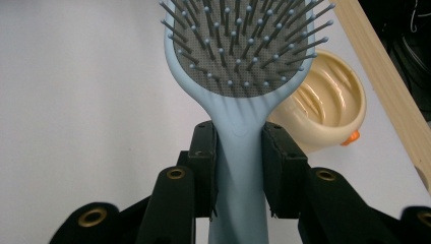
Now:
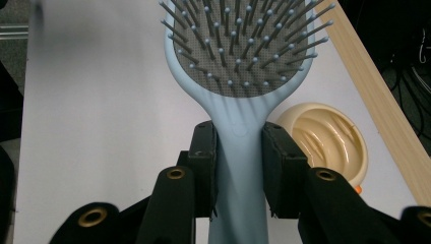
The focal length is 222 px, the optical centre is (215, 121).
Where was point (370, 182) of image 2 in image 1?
[364, 137]
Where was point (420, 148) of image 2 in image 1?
[413, 105]
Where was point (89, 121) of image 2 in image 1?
[69, 81]
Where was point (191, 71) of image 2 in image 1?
on the gripper
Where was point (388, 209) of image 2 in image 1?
[382, 163]
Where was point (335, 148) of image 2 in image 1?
[332, 99]
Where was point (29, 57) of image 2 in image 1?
out of view
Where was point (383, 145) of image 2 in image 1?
[378, 102]
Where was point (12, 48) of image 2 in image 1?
out of view
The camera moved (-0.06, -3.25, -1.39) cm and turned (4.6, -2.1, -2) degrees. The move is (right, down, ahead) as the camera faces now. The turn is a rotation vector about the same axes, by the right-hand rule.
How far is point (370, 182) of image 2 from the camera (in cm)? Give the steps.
Match in image 1: (364, 137)
Lens distortion: small
Without the rotation = (364, 137) rotated by (-4.6, 2.1, 2) degrees = (377, 161)
Shift in y = 161 − 182 = -21 px
Pixels from centre = 161 − 121 = 40 px
Depth = (focal length × move down − pixels from centre × move ahead) / shift = (222 × (-3.25) − 40 × (-1.39)) / (-21) = (-721.5 − (-55.6)) / (-21) = -665.9 / (-21) = 31.7 cm
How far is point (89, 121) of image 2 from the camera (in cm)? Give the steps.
Match in image 1: (69, 81)
Lens distortion: small
Without the rotation = (69, 81) rotated by (-4.6, 2.1, 2) degrees = (83, 95)
Shift in y = 95 − 121 = -26 px
Pixels from centre = 95 − 121 = -26 px
Depth = (focal length × move down − pixels from centre × move ahead) / shift = (222 × (-3.25) − (-26) × (-1.39)) / (-26) = (-721.5 − 36.14) / (-26) = -757.64 / (-26) = 29.1 cm
